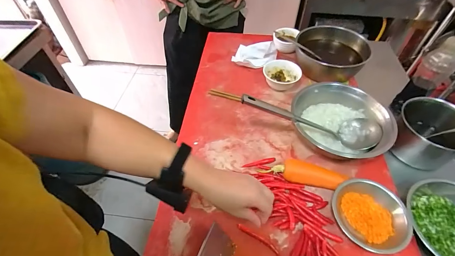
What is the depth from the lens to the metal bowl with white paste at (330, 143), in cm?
57.2
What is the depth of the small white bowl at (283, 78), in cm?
71.3
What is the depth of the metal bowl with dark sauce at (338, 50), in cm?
75.1
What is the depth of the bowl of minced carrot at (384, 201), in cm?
45.9
